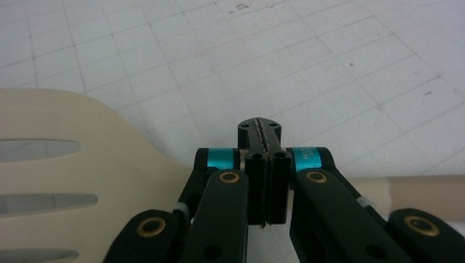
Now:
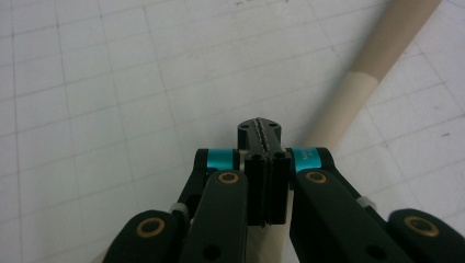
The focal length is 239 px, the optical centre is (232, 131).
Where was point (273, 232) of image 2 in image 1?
moved
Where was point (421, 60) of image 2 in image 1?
[393, 39]
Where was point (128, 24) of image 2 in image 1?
[137, 38]
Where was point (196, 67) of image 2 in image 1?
[203, 64]
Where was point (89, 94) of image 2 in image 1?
[109, 97]
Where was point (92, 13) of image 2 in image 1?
[104, 33]
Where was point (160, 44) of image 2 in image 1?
[168, 50]
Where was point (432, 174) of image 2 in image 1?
[425, 126]
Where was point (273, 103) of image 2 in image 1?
[276, 85]
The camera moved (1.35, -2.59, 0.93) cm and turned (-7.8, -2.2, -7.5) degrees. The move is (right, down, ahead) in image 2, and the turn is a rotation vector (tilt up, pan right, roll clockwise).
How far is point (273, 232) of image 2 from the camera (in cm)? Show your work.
Same point in image 1: it moved, so can't triangulate
Depth ≈ 8.4 cm
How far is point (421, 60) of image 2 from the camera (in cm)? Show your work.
Same point in image 1: (393, 39)
Lens distortion: small
Without the rotation = (393, 39) rotated by (7.8, 2.2, 7.5) degrees = (431, 21)
Parallax in y = 21 - 60 = -39 px
Pixels from centre = 21 - 131 = -110 px
Depth = (focal length · move down - pixels from centre · move ahead) / parallax = (239 · (-2.59) - (-110) · 0.93) / (-39) = (-619.01 - (-102.3)) / (-39) = -516.71 / (-39) = 13.2 cm
